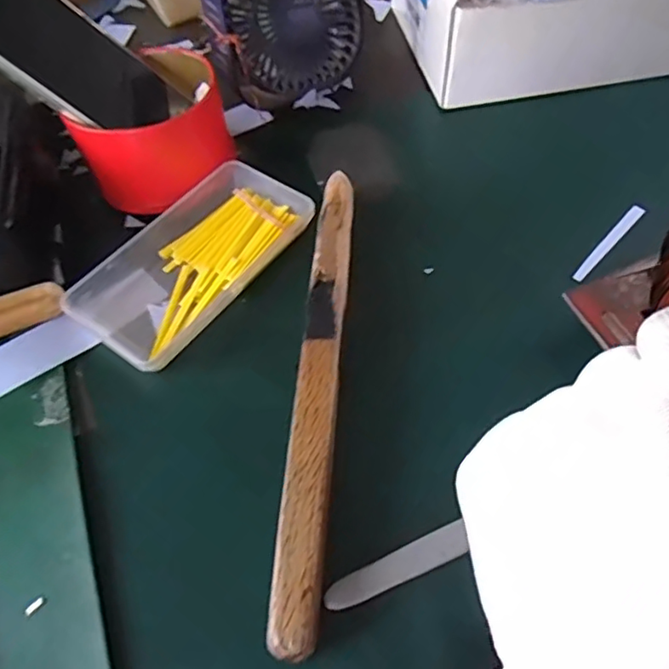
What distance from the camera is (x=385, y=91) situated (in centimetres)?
48.2

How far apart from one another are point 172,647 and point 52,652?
0.054 m

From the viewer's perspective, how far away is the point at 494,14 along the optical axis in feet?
1.278

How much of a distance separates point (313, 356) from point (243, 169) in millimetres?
165

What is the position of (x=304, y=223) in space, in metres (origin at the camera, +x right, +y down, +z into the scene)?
(-0.020, -0.072, 0.373)

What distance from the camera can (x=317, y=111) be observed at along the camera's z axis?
0.466m

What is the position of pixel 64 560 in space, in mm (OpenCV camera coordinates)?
(-129, 108, 274)

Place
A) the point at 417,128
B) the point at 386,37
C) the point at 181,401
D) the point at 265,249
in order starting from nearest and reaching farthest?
the point at 181,401, the point at 265,249, the point at 417,128, the point at 386,37

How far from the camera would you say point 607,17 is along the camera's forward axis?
1.342ft

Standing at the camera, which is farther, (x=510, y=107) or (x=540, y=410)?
(x=510, y=107)

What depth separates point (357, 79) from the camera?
1.597 ft

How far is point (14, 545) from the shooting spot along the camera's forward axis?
280mm

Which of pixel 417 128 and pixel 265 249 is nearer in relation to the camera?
pixel 265 249

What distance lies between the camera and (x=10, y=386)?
0.322m

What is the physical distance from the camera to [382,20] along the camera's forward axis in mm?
540

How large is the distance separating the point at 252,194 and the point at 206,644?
27.5 centimetres

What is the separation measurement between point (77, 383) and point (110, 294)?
0.211 ft

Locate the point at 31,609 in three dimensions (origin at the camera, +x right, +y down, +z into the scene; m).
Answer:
(-0.139, 0.126, 0.264)

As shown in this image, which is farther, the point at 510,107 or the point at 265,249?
the point at 510,107

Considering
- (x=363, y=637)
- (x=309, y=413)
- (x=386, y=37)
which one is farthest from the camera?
(x=386, y=37)

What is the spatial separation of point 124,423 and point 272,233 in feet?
0.485

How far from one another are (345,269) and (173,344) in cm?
10.8

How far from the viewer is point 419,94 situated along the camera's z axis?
1.548 feet
